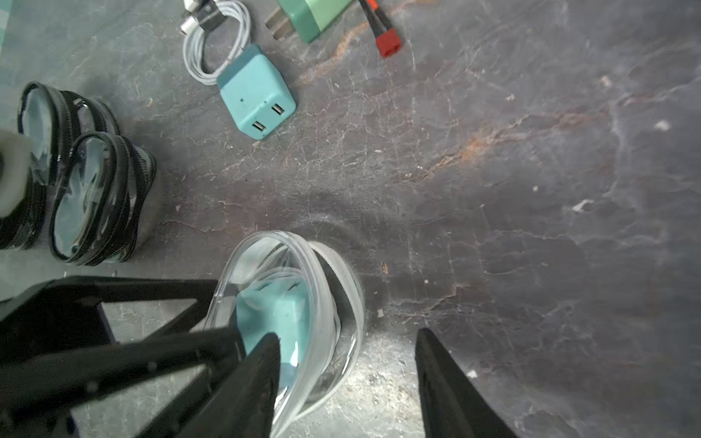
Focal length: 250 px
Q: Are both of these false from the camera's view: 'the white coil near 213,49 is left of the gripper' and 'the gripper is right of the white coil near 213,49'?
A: no
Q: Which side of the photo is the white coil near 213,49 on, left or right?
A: left
